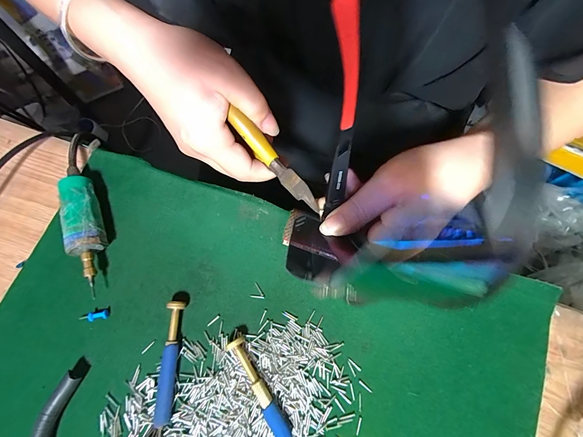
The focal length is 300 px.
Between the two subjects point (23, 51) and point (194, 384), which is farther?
point (23, 51)

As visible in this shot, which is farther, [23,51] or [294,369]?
[23,51]

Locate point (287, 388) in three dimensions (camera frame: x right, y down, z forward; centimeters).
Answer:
(-0.3, 12.8, 22.7)

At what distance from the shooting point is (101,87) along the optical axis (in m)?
1.26

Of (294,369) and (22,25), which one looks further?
(22,25)

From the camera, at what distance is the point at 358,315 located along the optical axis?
9.72 inches

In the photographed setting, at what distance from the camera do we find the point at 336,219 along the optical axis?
0.20 m

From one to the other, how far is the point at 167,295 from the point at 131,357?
5.3 cm

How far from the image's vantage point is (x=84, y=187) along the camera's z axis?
25.5cm

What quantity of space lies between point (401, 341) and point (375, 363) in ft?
0.09

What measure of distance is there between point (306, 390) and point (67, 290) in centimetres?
21.3

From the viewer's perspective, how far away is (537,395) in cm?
22.8

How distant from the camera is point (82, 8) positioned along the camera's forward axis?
185mm

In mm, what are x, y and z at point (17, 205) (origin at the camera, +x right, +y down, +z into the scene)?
(-252, -12, 277)

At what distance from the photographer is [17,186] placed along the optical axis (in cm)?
28.3

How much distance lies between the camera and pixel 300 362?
234mm

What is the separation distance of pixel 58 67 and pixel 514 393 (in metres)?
1.52

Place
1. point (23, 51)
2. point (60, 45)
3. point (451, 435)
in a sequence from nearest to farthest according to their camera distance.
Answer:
point (451, 435) < point (23, 51) < point (60, 45)

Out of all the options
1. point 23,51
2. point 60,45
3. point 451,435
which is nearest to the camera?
point 451,435

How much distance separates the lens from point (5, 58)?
1063mm

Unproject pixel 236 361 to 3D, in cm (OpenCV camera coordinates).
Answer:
(-4.3, 11.1, 23.4)

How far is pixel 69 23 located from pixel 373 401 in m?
0.33

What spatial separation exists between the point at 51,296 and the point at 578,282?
3.016 feet
